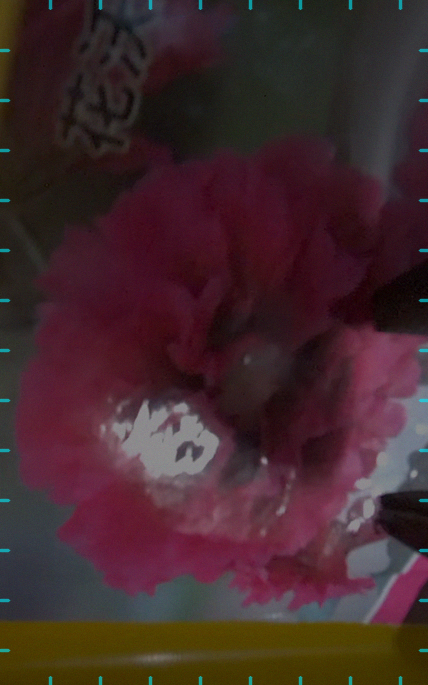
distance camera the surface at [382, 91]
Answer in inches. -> The surface at [382, 91] has a depth from the camera of 3.8 in.
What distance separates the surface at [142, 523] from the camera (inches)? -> The estimated depth of the surface at [142, 523] from the camera is 3.5 in.
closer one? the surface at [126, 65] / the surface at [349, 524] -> Of the surface at [126, 65] and the surface at [349, 524], the lower depth value goes to the surface at [126, 65].
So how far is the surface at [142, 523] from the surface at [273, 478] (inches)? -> The straight-line distance between the surface at [142, 523] and the surface at [273, 478] is 0.9 in.
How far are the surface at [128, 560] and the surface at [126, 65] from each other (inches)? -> The distance from the surface at [128, 560] to the surface at [126, 65] is 2.9 in.
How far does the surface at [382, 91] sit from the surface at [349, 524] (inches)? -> The vector from the surface at [349, 524] to the surface at [382, 91] has a length of 2.9 in.
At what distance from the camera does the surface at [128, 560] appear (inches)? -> The camera sees the surface at [128, 560] at a depth of 3.5 in.
